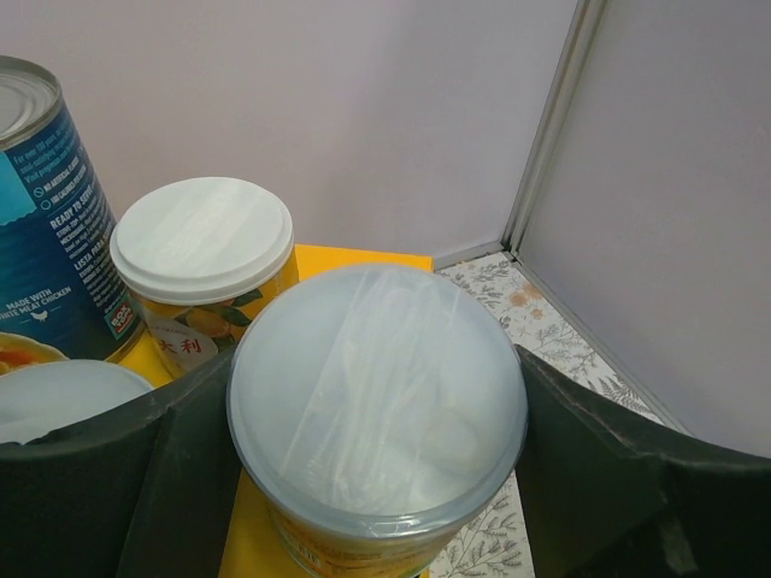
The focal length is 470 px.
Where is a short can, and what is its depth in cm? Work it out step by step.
Location: (201, 249)
Opposite edges: (135, 298), (291, 222)
Size in pixels = √((291 - 135)² + (298 - 222)²) = 174 px
True size ≈ 6.2 cm
Depth = focal length × true size / size in pixels = 470 × 6.2 / 174 = 16.7 cm
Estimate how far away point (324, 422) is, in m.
0.109
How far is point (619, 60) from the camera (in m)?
0.585
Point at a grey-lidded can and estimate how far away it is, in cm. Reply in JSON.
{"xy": [65, 301], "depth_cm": 17.9}
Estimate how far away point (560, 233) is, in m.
0.761
